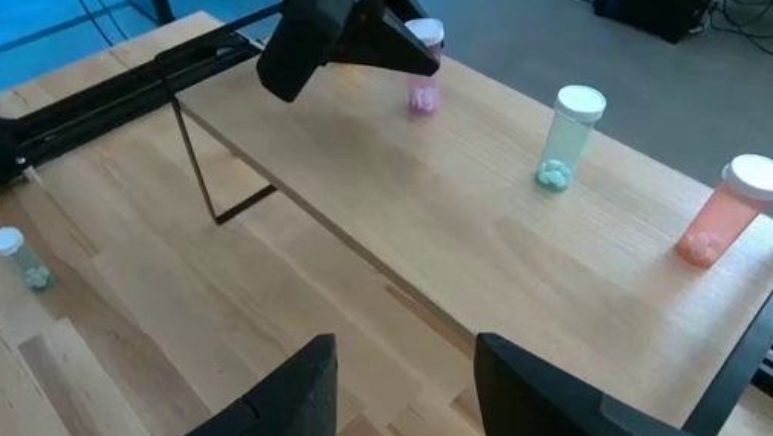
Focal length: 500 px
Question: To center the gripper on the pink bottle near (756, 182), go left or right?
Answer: I'd say right.

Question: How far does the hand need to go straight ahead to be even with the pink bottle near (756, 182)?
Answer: 5.6 inches in the pointing direction.

